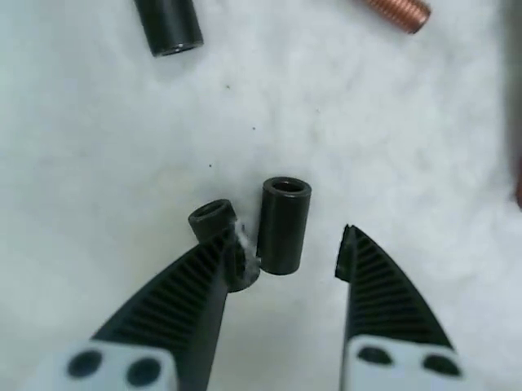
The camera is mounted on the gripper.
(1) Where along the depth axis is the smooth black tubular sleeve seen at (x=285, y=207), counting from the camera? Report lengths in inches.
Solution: About 5.8 in
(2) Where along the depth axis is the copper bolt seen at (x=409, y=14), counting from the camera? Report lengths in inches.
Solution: About 5.1 in
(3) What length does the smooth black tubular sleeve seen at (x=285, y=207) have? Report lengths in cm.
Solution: About 4.3 cm
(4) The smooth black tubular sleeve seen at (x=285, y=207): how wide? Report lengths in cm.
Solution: About 2.0 cm
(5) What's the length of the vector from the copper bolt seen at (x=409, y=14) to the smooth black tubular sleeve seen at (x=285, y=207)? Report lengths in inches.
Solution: About 3.2 in
